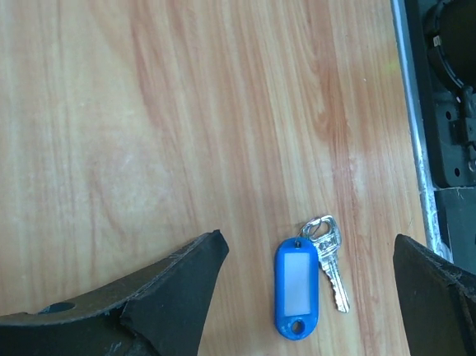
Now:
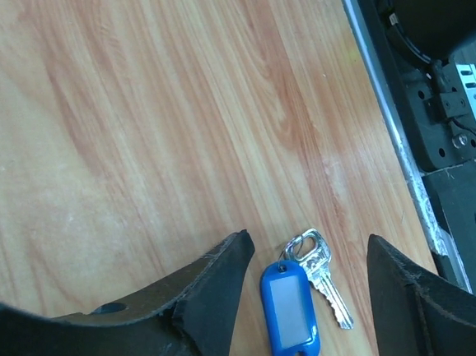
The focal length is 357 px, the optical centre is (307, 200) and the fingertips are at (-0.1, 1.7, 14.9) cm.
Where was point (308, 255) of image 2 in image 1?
[322, 237]
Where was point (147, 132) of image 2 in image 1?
[203, 98]
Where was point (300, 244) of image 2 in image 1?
[316, 227]
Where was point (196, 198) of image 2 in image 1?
[235, 165]
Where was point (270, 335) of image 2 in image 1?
[276, 302]
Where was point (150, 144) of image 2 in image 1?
[204, 109]
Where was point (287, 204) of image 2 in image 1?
[311, 188]
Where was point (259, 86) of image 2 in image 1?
[306, 78]
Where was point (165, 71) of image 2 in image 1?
[228, 47]
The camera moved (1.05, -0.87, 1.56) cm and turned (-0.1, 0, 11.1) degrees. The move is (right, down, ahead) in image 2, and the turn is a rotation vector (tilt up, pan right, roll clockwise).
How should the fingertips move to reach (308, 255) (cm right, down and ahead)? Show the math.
Same point in image 1: (322, 237)
Lens distortion: small
Without the rotation = (322, 237) rotated by (0.1, 0, -11.1) degrees = (329, 233)
Disparity in y = 233 - 255 = -22 px
Pixels from centre = 233 - 200 = 33 px
Depth = (focal length · move down - pixels from centre · move ahead) / disparity = (357 · (-0.87) - 33 · 1.56) / (-22) = (-310.59 - 51.48) / (-22) = -362.07 / (-22) = 16.5 cm
Right of the camera = (x - centre x) · depth / focal length = (308 - 307) · 16.5 / 357 = 0.0 cm
Down from the camera = (y - centre y) · depth / focal length = (255 - 200) · 16.5 / 357 = 2.5 cm
Offset = (right, down, depth) - fingertips = (0.0, 2.5, 16.5) - (-0.1, 1.7, 14.9) = (0.1, 0.8, 1.6) cm
Between the fingers? maybe
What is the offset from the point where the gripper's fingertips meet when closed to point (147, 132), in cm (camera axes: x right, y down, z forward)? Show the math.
Same point in image 1: (203, 98)
Lens distortion: small
Without the rotation = (203, 98) rotated by (0.1, 0, -11.1) degrees = (185, 119)
Disparity in x = 185 - 147 = 38 px
Pixels from centre = 185 - 307 = -122 px
Depth = (focal length · move right - pixels from centre · move ahead) / disparity = (357 · 1.05 - (-122) · 1.56) / 38 = (374.85 - (-190.32)) / 38 = 565.17 / 38 = 14.9 cm
Right of the camera = (x - centre x) · depth / focal length = (147 - 307) · 14.9 / 357 = -6.7 cm
Down from the camera = (y - centre y) · depth / focal length = (132 - 200) · 14.9 / 357 = -2.8 cm
Offset = (right, down, depth) - fingertips = (-6.7, -2.8, 14.9) - (-0.1, 1.7, 14.9) = (-6.6, -4.5, 0.0) cm
Between the fingers? no
